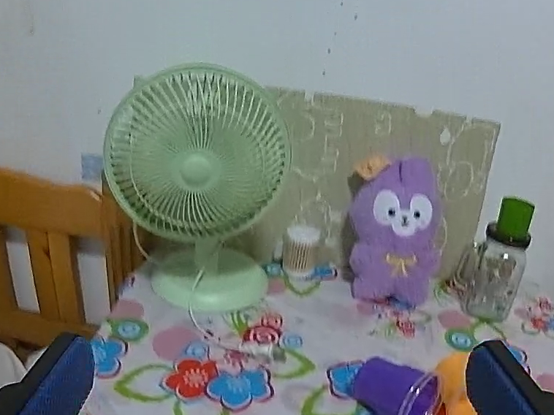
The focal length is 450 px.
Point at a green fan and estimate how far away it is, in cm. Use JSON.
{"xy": [197, 144], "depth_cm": 48.1}
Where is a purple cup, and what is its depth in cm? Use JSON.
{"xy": [400, 394], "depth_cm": 39.5}
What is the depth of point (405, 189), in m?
0.659
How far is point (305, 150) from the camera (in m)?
0.702
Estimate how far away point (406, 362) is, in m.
0.531
